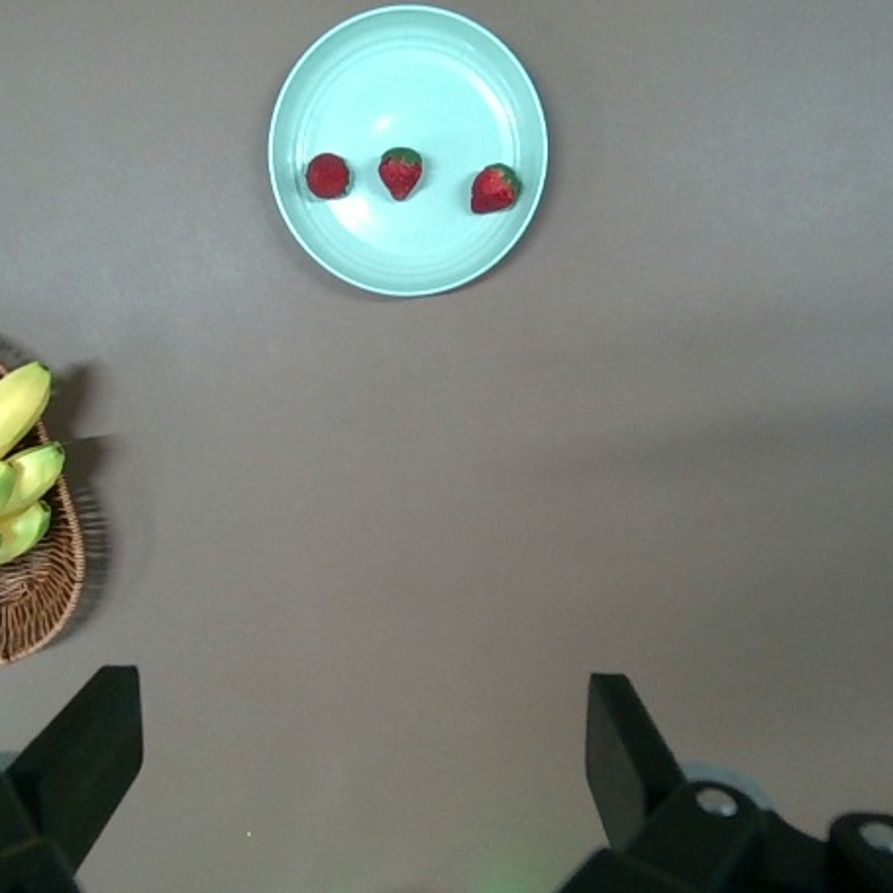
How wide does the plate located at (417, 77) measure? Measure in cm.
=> 19.8 centimeters.
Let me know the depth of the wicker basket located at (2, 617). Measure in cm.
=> 62.7 centimeters.
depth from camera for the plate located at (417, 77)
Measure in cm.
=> 54.7 centimeters.
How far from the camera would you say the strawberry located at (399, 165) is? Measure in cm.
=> 53.1 centimeters.
